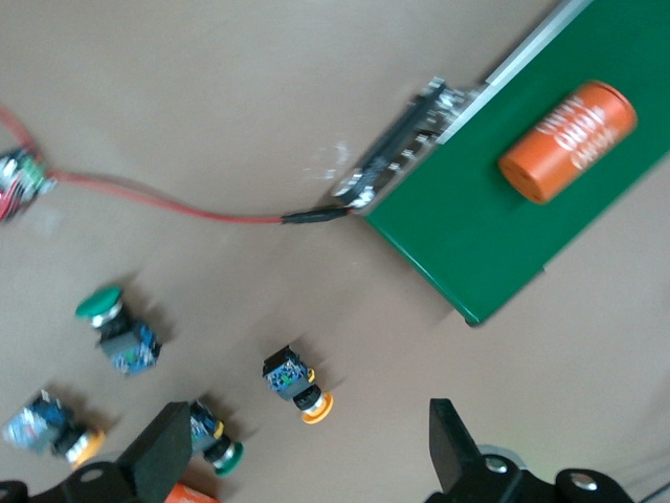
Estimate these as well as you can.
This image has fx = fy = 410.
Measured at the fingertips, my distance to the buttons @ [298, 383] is 24.9 centimetres.
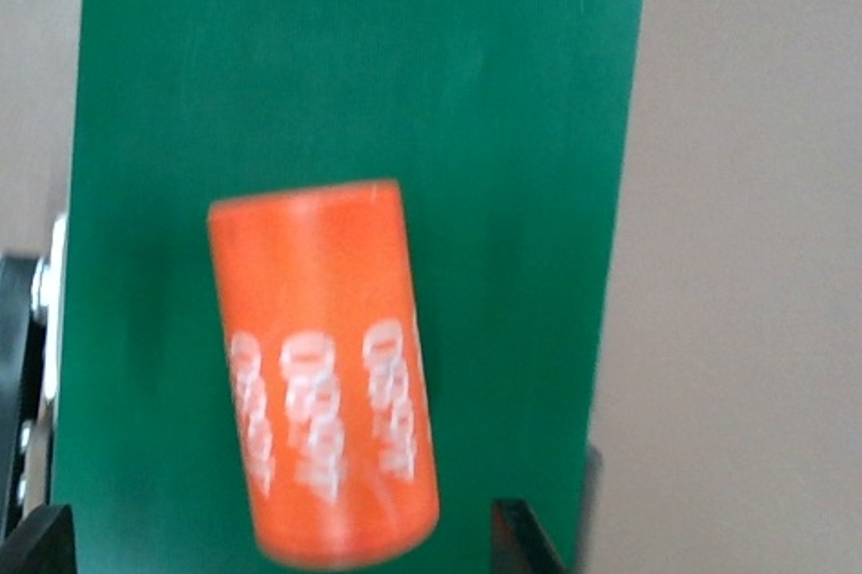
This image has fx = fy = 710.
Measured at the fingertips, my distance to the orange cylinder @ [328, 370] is 3.7 centimetres.
